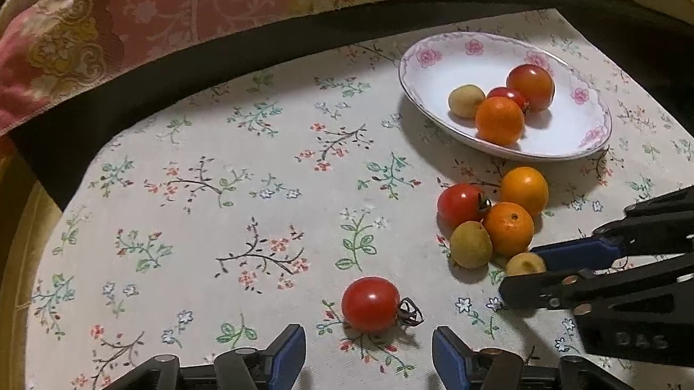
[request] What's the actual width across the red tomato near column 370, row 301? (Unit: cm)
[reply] 2.7 centimeters.
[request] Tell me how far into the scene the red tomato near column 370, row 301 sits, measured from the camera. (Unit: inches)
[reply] 6.9 inches.
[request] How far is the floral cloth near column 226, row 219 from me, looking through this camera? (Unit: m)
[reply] 0.228 meters.
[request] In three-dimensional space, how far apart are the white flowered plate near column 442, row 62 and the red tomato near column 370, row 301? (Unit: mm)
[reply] 247 millimeters.
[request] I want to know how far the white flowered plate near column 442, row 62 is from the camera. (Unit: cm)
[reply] 31.0 centimeters.
